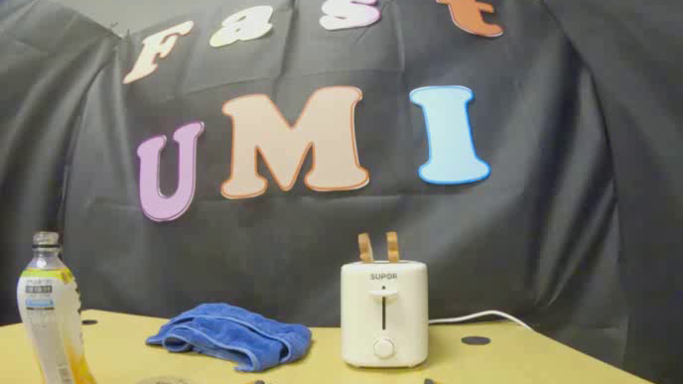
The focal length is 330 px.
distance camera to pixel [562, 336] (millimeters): 584
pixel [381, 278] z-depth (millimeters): 444
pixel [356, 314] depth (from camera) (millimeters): 443
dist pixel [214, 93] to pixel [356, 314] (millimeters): 866
